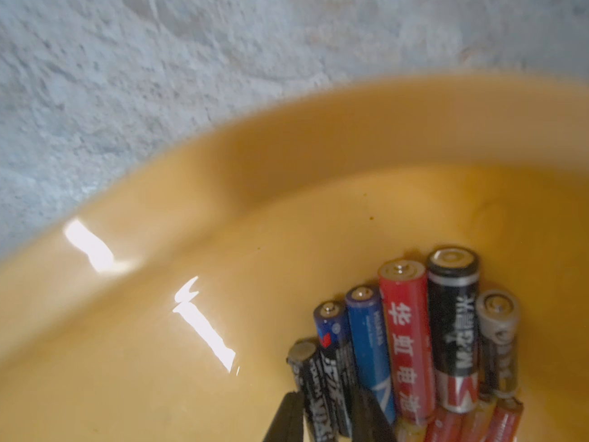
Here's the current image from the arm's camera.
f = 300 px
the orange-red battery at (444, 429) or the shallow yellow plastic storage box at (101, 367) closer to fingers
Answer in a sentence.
Comparing the orange-red battery at (444, 429) with the shallow yellow plastic storage box, the fingertips are nearer to the orange-red battery.

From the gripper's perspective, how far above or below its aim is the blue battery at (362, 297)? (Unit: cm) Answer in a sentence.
From the hand camera's perspective, the blue battery at (362, 297) is offset from the gripper centerline by 3 cm up.

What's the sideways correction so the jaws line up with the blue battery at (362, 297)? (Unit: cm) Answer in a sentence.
Lining my fingers up with the blue battery at (362, 297) takes a sideways move of 1 cm to the right.

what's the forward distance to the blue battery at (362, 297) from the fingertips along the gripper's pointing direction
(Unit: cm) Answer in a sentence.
The approach depth from the fingertips to the blue battery at (362, 297) is about 1 cm.

